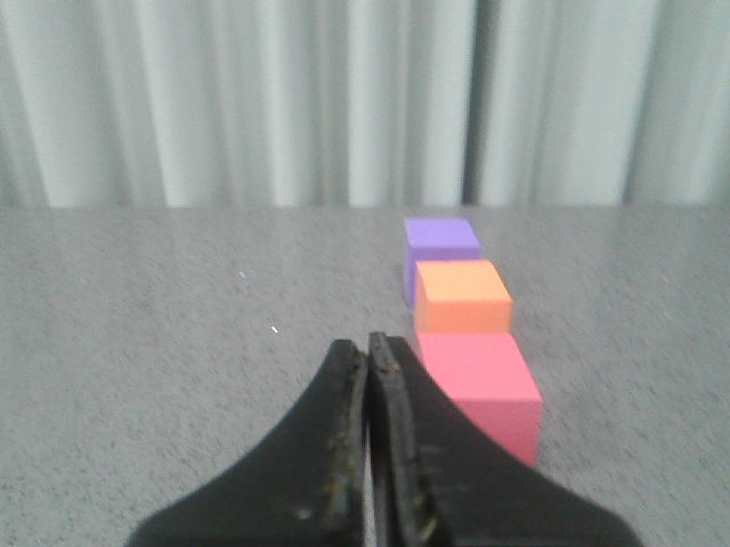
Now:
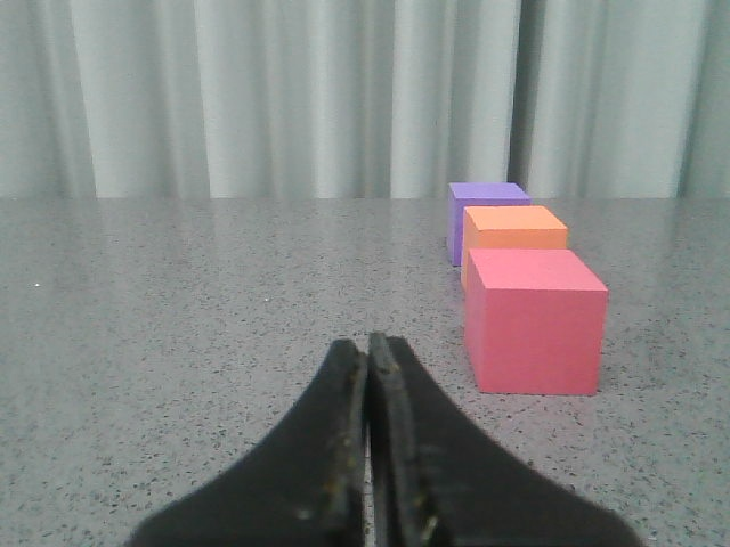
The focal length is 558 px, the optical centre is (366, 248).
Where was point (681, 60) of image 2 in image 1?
[632, 74]
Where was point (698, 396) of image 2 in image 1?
[618, 478]
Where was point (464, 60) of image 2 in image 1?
[422, 69]
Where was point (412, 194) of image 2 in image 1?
[370, 202]
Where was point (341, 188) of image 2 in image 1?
[299, 194]
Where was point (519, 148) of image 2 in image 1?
[474, 154]
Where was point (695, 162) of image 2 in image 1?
[640, 164]
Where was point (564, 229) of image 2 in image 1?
[507, 301]
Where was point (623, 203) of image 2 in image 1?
[571, 211]
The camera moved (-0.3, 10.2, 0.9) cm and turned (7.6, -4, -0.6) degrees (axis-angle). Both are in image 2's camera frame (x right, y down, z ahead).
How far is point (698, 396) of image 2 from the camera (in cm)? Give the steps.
Same point in image 1: (618, 478)
Lens distortion: small
Corrected for the turn = (618, 478) rotated by (-7.6, 4, 0.6) degrees = (683, 584)
Disparity in y = 584 - 396 = 188 px
Pixels from centre = 584 - 248 = 336 px
Depth = (focal length * move down - pixels from centre * move ahead) / disparity = (558 * 10.2 - 336 * 0.9) / 188 = (5691.6 - 302.4) / 188 = 5389.2 / 188 = 28.7 cm
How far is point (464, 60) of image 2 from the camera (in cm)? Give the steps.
Same point in image 1: (422, 69)
Lens distortion: small
Corrected for the turn = (422, 69) rotated by (-7.6, 4, 0.6) degrees = (461, 147)
Disparity in y = 147 - 60 = 87 px
Pixels from centre = 147 - 248 = -101 px
Depth = (focal length * move down - pixels from centre * move ahead) / disparity = (558 * 10.2 - (-101) * 0.9) / 87 = (5691.6 - (-90.9)) / 87 = 5782.5 / 87 = 66.5 cm
